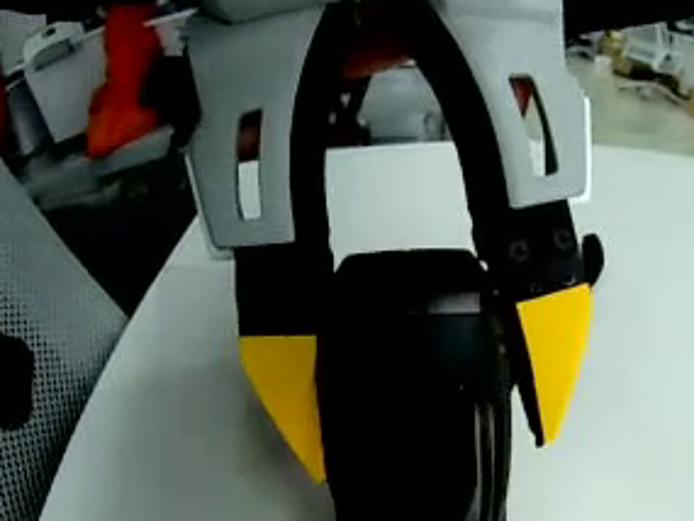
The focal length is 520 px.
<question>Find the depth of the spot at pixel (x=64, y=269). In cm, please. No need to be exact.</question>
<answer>Roughly 28 cm.</answer>
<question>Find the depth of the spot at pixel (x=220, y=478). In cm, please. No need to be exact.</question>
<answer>Roughly 18 cm.</answer>
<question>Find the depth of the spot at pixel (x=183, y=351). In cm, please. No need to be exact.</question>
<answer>Roughly 25 cm.</answer>
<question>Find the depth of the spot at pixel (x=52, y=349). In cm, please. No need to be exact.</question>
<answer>Roughly 25 cm.</answer>
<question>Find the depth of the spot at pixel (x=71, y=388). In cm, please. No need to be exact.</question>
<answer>Roughly 25 cm.</answer>
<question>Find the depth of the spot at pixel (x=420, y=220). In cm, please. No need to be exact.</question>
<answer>Roughly 36 cm.</answer>
